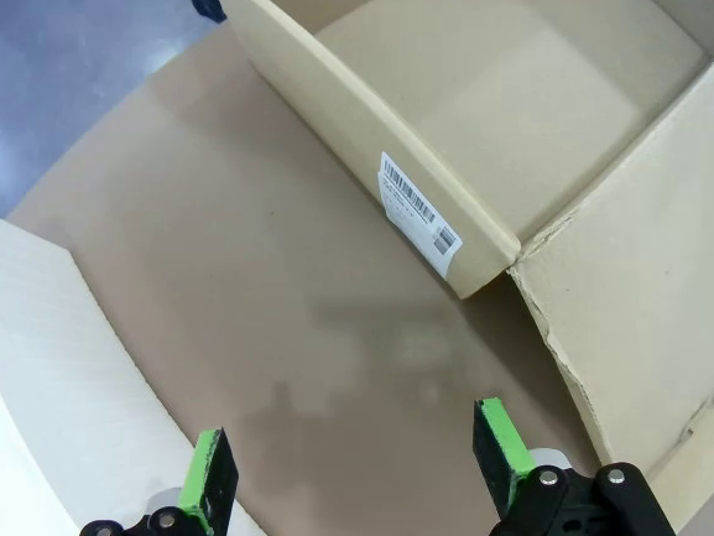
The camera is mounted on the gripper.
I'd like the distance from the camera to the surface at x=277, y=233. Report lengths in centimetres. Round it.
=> Depth: 28 centimetres.
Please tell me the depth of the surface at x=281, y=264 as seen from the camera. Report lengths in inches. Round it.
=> I'd say 11 inches.
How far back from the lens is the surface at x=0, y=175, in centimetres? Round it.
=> 146 centimetres or so.
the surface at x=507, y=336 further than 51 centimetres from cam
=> no
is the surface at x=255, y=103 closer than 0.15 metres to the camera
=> no
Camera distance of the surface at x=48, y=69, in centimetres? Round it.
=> The surface at x=48, y=69 sits about 151 centimetres away.
